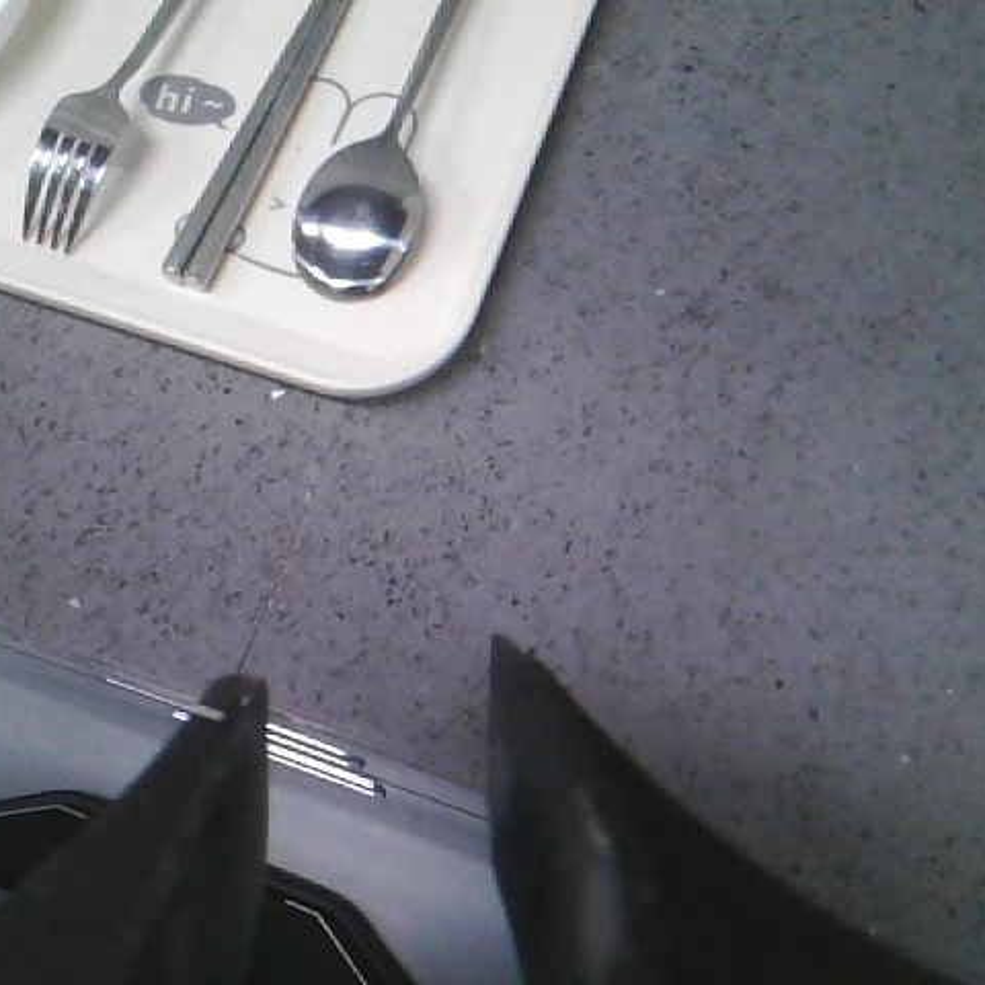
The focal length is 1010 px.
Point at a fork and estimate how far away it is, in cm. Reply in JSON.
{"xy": [85, 124], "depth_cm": 30.3}
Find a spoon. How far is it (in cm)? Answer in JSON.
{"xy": [358, 224], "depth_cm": 29.3}
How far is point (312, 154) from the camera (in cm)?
31.4
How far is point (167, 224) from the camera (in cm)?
30.7
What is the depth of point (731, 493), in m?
0.27
